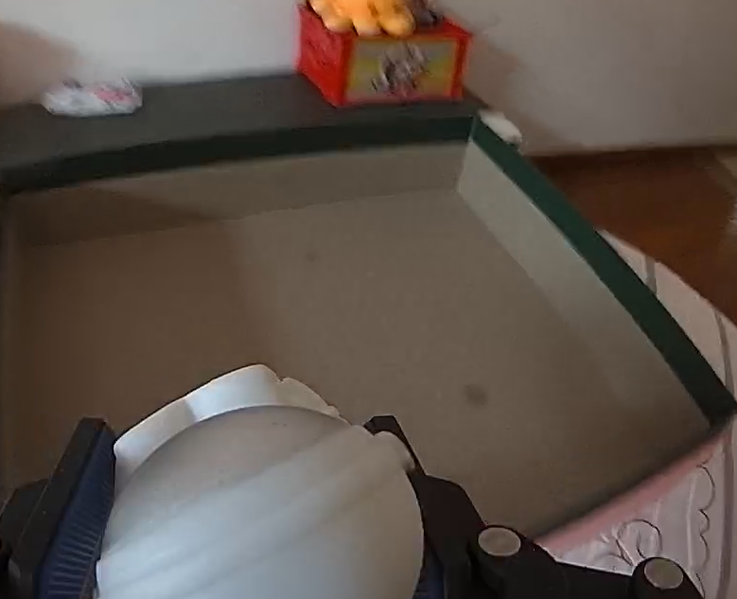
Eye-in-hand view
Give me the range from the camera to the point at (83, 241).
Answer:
I'd say 27.9 centimeters.
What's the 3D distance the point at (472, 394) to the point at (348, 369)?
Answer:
Approximately 5.8 centimeters.
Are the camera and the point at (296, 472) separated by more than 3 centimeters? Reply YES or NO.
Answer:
YES
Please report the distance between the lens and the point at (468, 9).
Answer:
It's roughly 133.2 centimeters from the lens.
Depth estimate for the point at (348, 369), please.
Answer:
Somewhere near 26.1 centimeters.
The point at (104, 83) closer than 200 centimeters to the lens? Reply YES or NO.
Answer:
YES
